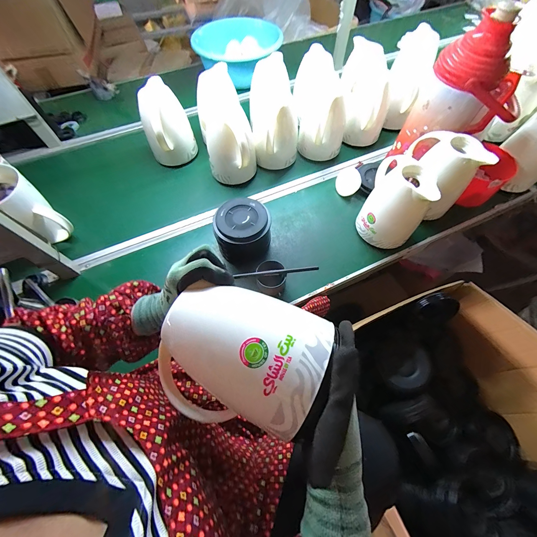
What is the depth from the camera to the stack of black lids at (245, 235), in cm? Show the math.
Opposite edges: (240, 197), (240, 265)
Physical size across the line of sight ≈ 18.2 cm
Apparent size = 265 - 197 = 68 px
Focal length ≈ 250 px
Depth = focal length * physical size / apparent size = 250 * 18.2 / 68 = 66.9 cm
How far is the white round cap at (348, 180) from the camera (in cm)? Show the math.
Opposite edges: (348, 167), (348, 196)
Physical size across the line of sight ≈ 9.5 cm
Apparent size = 196 - 167 = 29 px
Depth = focal length * physical size / apparent size = 250 * 9.5 / 29 = 81.9 cm
